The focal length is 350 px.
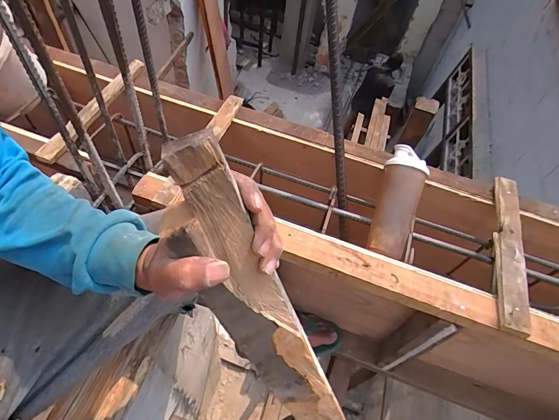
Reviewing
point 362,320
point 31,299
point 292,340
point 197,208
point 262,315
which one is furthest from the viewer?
point 362,320

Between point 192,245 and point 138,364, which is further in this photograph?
point 138,364

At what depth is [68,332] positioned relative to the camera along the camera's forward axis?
426 mm

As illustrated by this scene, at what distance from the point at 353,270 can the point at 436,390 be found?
0.49 m

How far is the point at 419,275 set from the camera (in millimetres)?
620

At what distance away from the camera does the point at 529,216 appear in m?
0.73

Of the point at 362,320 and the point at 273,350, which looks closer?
the point at 273,350

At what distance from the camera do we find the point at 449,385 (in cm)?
87.1

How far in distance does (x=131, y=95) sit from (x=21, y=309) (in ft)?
1.18

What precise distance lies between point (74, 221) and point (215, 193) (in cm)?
17.2

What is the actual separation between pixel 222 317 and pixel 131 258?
97 millimetres

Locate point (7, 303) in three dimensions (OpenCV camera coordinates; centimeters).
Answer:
(-31.3, 10.7, 40.4)

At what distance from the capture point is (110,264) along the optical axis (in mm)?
318

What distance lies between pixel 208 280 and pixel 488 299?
0.54m

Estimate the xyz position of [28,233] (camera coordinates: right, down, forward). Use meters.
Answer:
(-0.234, 0.022, 0.325)

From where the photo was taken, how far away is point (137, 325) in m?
0.47

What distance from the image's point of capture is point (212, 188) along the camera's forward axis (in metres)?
0.24

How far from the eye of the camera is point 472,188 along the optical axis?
2.415 ft

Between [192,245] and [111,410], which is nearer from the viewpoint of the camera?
[192,245]

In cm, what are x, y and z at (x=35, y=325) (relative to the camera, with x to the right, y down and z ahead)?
(-28.1, 13.2, 40.6)

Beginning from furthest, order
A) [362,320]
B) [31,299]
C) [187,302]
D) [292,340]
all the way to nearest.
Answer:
[362,320] → [187,302] → [31,299] → [292,340]

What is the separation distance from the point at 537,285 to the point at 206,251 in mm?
863

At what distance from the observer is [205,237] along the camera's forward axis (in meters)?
0.26
